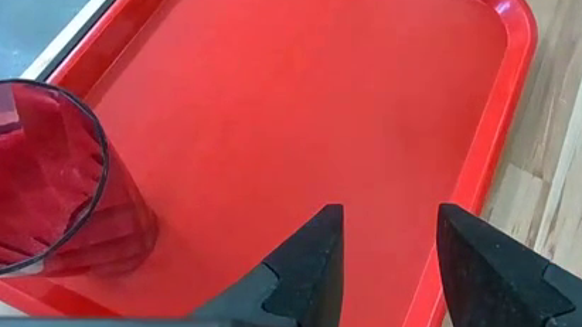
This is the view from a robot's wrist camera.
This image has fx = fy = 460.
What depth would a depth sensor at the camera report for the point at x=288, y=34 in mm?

In this image, the depth of the point at x=288, y=34 is roughly 436mm.

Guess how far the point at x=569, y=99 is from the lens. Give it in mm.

Looking through the camera, the point at x=569, y=99 is about 426mm away.

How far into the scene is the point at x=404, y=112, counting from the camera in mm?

The photo places the point at x=404, y=112 at a depth of 413mm.

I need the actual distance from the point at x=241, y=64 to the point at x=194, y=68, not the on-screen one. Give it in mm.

The point at x=194, y=68 lies at a distance from the point at x=241, y=64 of about 41mm.

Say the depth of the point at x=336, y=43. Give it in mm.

Relative to the camera, the point at x=336, y=43 sits at a depth of 435mm.

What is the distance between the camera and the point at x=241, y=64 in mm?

From the viewpoint of this photo, the point at x=241, y=64 is 423mm away.

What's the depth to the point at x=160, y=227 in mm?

The point at x=160, y=227 is at a depth of 375mm.

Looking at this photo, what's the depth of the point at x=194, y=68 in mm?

The distance between the lens and the point at x=194, y=68 is 420mm.

